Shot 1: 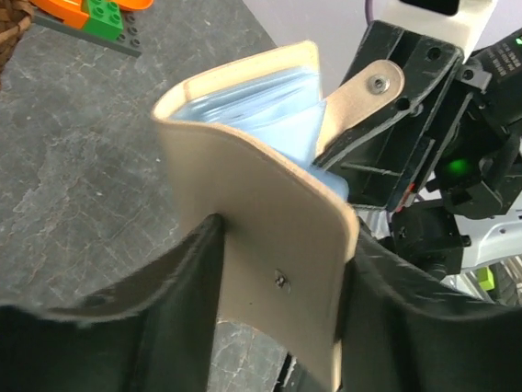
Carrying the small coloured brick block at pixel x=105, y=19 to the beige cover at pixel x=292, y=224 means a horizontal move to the right in the frame.
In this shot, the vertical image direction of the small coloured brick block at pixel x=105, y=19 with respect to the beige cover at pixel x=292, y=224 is up.
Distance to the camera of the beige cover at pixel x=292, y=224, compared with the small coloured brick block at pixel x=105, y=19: closer.
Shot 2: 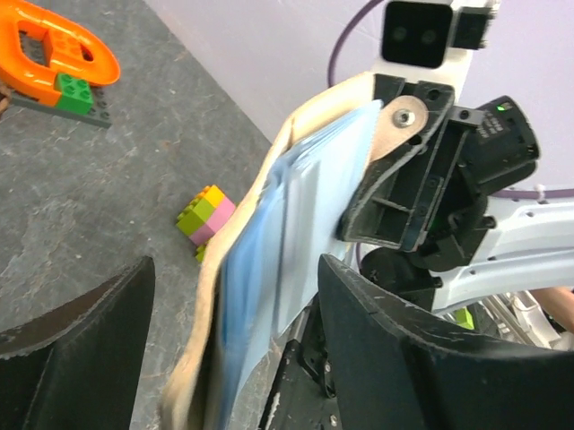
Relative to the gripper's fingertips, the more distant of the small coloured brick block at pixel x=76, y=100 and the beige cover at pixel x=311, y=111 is the small coloured brick block.
